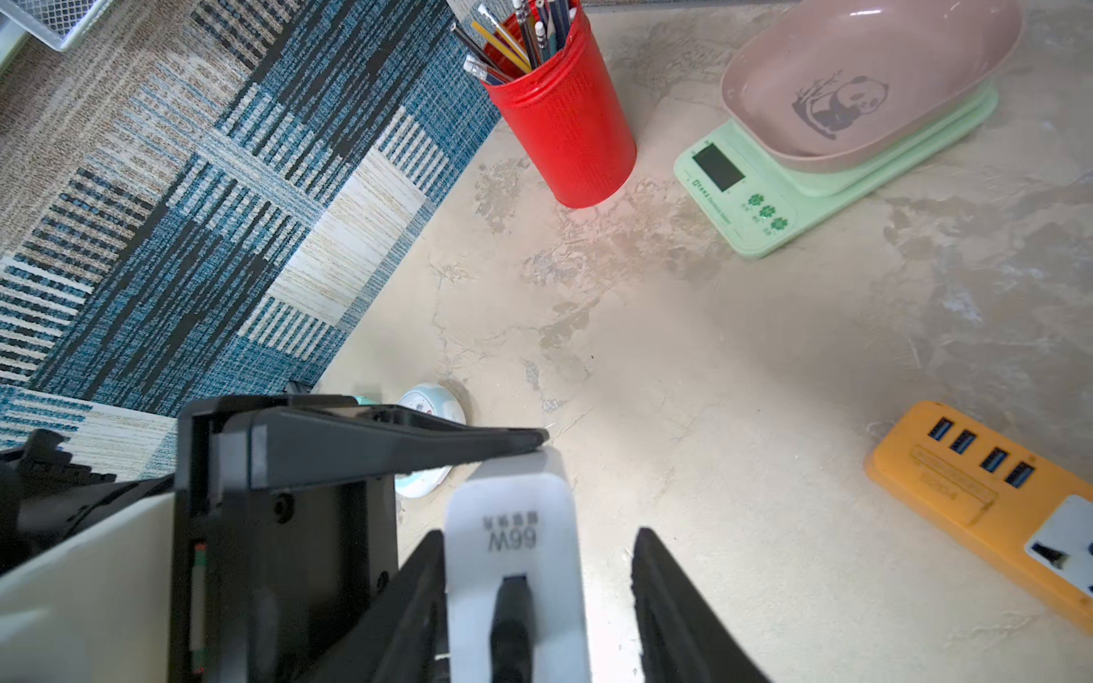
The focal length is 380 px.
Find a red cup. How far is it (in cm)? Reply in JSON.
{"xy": [559, 105], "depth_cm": 34.0}
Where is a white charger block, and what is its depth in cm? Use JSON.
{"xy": [510, 522], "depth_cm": 8.1}
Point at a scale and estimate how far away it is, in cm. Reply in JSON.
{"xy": [760, 200], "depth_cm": 31.6}
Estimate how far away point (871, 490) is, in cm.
23.7
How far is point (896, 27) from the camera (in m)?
0.285
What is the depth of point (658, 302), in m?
0.354
